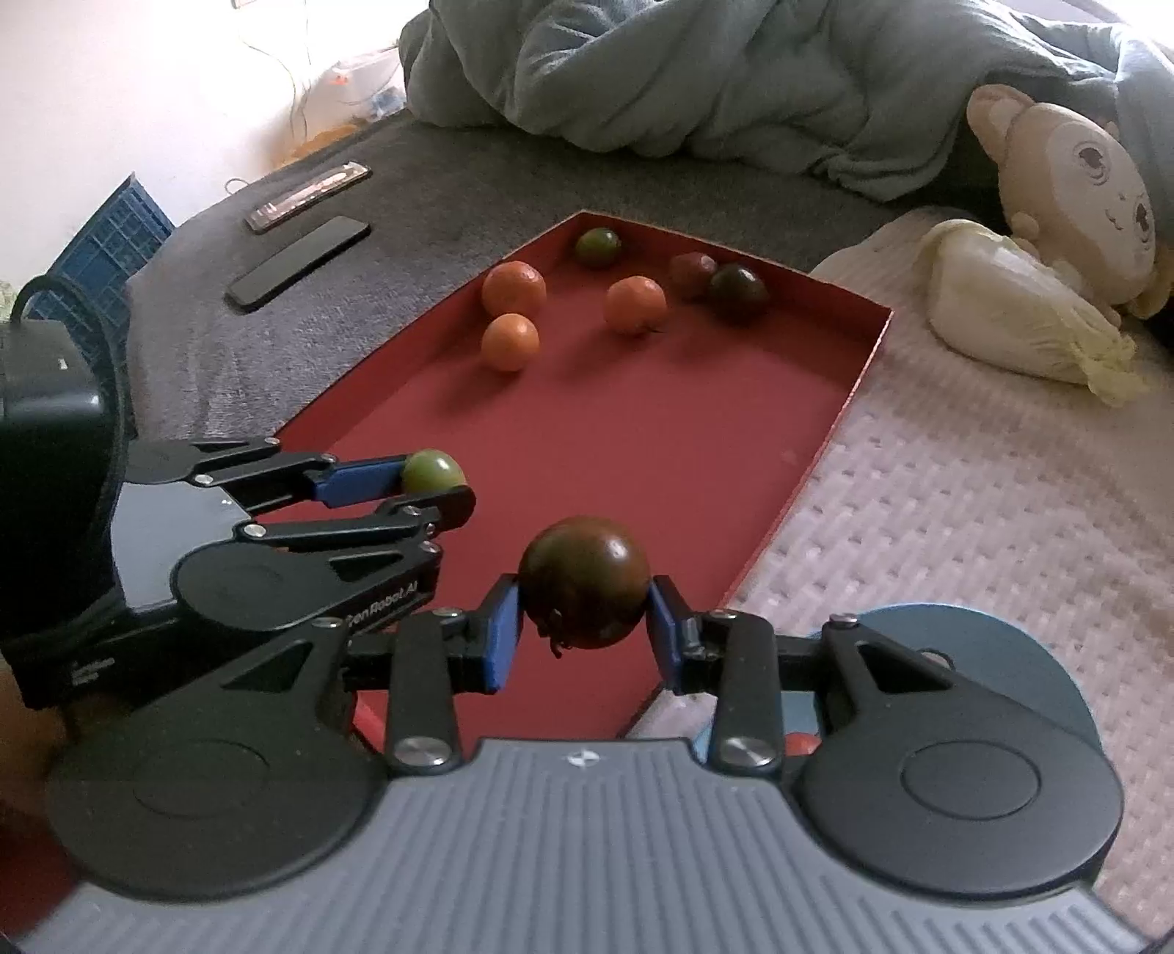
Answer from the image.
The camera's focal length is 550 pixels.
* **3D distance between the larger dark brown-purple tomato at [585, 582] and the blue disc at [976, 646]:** 0.18 m
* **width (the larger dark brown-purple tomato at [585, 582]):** 0.03 m
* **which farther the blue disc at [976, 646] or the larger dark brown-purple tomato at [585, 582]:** the blue disc
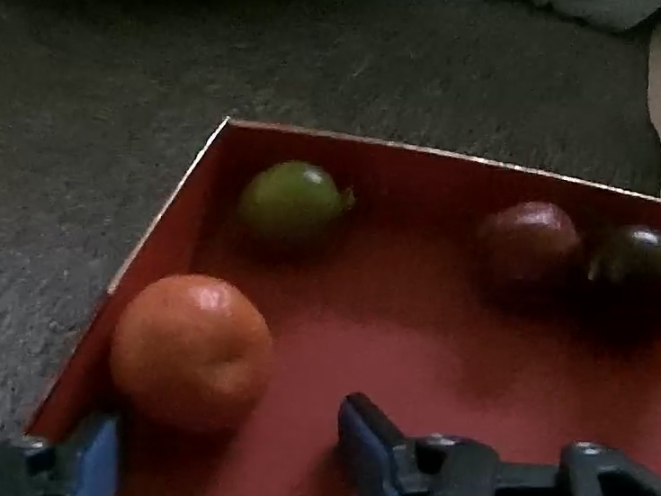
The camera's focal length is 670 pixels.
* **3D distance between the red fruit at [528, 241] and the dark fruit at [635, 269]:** 0.03 m
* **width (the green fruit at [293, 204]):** 0.03 m
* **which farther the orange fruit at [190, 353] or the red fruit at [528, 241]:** the red fruit
